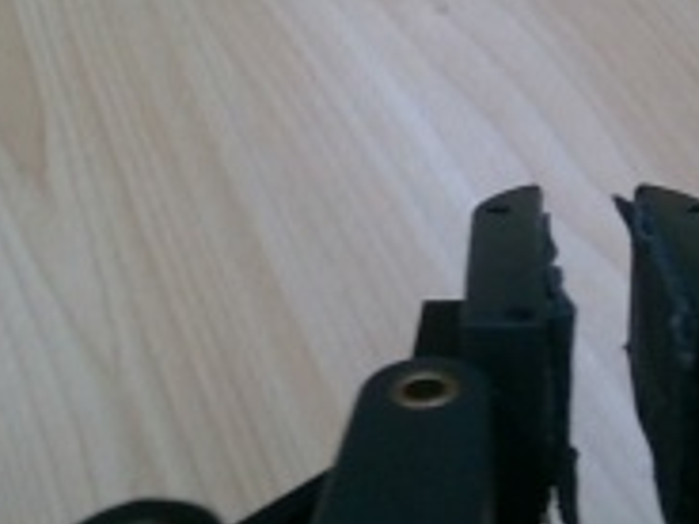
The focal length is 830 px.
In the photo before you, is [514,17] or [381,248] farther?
[514,17]

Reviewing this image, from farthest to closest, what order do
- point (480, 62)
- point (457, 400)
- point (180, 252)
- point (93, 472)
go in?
point (480, 62), point (180, 252), point (93, 472), point (457, 400)

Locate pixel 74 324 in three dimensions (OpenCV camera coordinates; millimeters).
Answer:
(-57, 13, 193)

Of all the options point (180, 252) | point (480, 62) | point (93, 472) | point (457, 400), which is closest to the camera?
point (457, 400)

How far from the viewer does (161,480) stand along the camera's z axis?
180 millimetres

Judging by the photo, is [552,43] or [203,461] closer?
[203,461]

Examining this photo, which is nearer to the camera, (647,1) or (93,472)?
(93,472)

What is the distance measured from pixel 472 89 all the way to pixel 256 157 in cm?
6.1

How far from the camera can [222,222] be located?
0.20 metres

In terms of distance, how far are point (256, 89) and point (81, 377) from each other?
8.2 cm

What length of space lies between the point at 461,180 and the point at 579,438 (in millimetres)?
71

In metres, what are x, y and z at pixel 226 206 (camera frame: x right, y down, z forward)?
(-0.028, -0.013, 0.206)

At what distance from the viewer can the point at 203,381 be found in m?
0.19

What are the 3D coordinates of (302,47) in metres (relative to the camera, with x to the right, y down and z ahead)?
(-0.012, -0.058, 0.227)

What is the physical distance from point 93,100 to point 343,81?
0.06 metres

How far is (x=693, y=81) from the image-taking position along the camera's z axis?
22.6cm

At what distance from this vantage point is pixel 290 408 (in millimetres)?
185

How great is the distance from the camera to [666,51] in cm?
23.1

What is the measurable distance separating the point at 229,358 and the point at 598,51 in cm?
13.3

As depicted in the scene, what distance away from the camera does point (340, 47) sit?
0.23 metres

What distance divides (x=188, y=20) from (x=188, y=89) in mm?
23

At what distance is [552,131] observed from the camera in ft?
0.71

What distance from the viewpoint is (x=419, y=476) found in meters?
0.06
